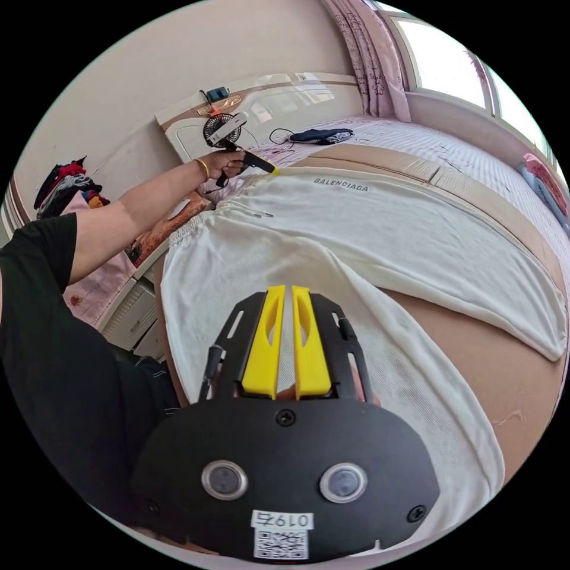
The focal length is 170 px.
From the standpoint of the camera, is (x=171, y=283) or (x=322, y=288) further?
(x=171, y=283)

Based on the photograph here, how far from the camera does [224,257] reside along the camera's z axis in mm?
377

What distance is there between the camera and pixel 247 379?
2.42 inches

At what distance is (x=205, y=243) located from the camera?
0.43 metres

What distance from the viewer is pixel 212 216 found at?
0.48 meters

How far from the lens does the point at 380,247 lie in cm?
27.6

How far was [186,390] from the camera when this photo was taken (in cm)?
23.4

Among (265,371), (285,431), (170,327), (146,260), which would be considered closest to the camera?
(285,431)

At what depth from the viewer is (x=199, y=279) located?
367mm

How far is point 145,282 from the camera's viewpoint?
810 mm

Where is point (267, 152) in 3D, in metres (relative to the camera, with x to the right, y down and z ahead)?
(-0.138, -0.928, 0.914)

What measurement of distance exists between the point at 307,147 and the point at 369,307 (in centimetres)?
108.0

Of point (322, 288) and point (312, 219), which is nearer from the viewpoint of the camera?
point (322, 288)

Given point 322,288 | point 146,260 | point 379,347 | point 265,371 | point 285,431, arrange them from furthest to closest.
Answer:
point 146,260 → point 322,288 → point 379,347 → point 265,371 → point 285,431

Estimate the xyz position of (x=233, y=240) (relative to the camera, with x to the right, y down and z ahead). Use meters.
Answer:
(-0.135, -0.121, 0.396)

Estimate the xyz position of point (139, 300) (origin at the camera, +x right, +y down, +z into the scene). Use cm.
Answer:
(-93.3, 7.5, 80.4)

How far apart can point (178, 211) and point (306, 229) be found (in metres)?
0.93

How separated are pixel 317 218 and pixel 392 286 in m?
0.23

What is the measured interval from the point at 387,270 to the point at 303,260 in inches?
5.40

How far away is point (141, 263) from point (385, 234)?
1102 mm

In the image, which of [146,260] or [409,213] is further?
[146,260]

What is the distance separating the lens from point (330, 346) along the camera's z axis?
7.5 centimetres

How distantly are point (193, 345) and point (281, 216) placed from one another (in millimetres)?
360
